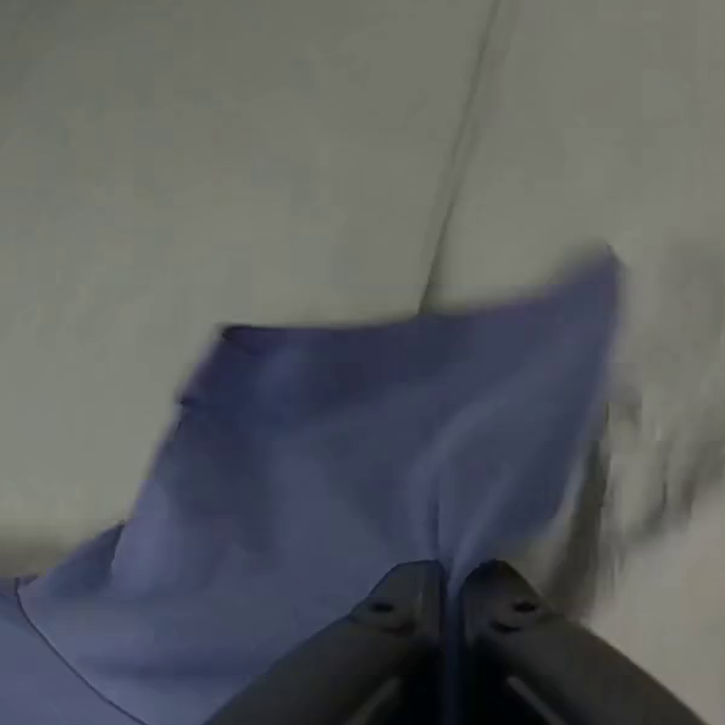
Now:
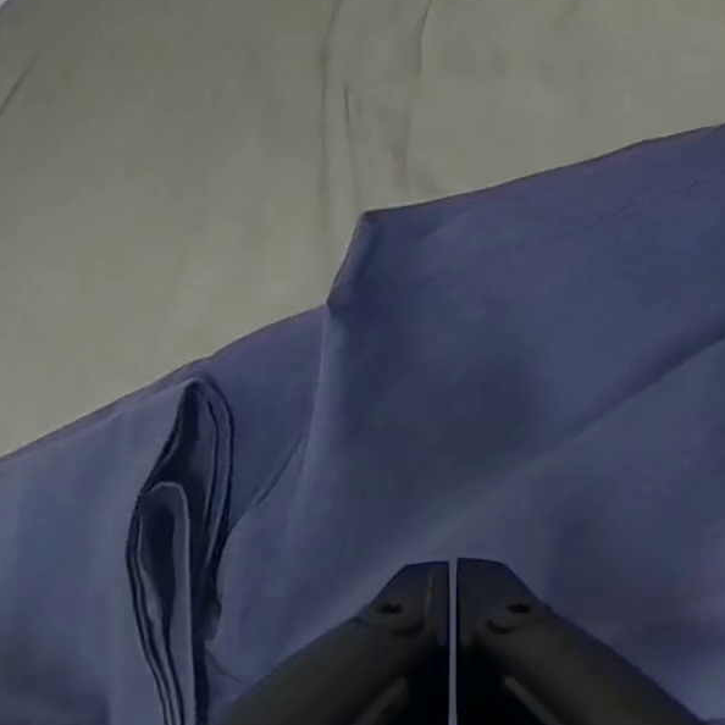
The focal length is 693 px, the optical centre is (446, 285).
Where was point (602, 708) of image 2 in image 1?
on the gripper
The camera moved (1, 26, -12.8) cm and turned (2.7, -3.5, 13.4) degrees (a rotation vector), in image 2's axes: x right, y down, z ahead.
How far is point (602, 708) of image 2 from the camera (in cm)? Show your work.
In image 1: it moves with the camera, so can't triangulate
Depth by eye ≈ 6.6 cm
